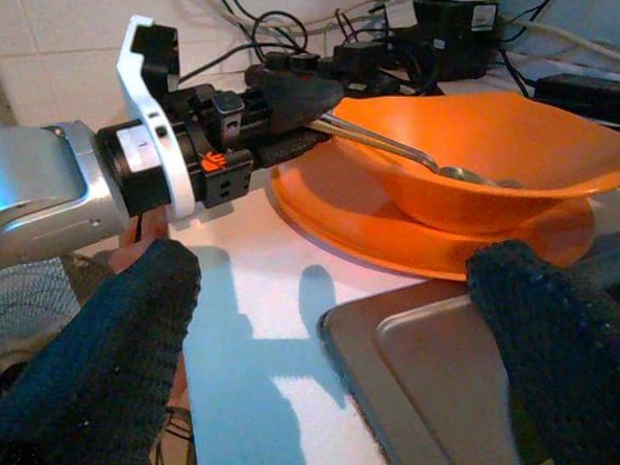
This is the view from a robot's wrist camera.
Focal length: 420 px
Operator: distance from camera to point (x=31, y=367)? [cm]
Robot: about 6.1 cm
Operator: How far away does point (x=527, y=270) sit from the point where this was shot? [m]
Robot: about 0.081 m
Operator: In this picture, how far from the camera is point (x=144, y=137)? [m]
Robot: about 0.198 m
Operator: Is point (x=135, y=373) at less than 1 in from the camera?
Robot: no
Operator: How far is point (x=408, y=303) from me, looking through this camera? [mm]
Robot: about 207 mm
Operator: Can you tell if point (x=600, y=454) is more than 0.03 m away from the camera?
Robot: yes
